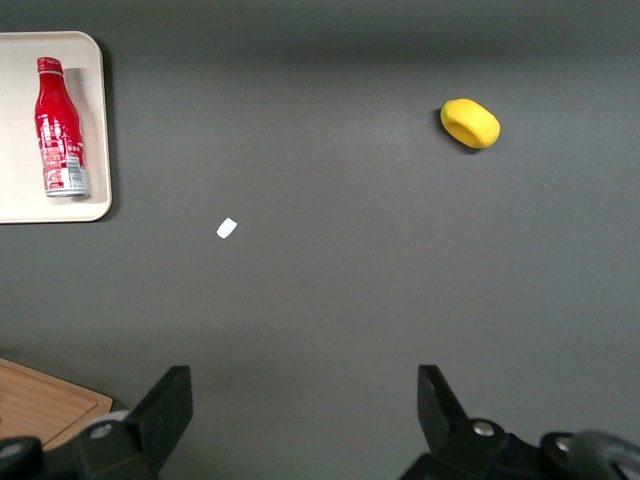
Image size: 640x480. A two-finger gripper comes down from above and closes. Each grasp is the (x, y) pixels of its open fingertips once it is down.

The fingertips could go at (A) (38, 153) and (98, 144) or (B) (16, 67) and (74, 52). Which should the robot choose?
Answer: A

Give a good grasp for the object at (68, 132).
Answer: [[36, 139], [96, 131]]

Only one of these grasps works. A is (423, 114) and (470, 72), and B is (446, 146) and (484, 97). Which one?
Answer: B

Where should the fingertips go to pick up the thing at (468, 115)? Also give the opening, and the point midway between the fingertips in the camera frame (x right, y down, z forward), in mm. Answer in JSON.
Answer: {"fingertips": [[443, 134], [496, 115]], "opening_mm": 78, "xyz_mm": [203, -161, 534]}

